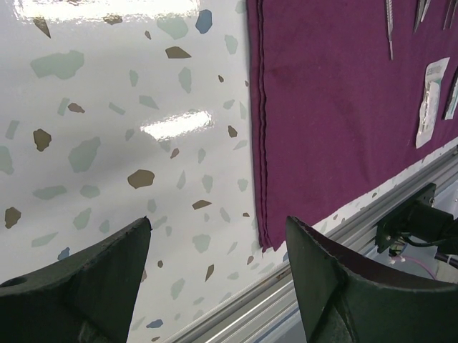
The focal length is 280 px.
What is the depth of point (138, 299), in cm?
22.9
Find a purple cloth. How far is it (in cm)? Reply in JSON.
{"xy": [334, 105], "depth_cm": 29.3}
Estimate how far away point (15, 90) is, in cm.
14.2
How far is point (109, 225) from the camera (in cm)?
19.4
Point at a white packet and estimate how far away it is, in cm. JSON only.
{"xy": [434, 73], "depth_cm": 41.2}
